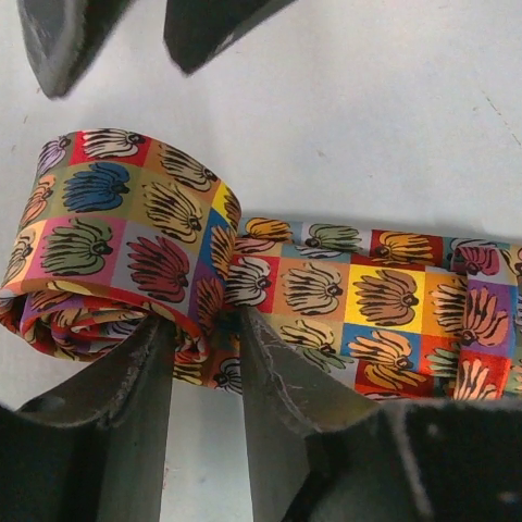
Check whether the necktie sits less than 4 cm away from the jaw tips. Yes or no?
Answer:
No
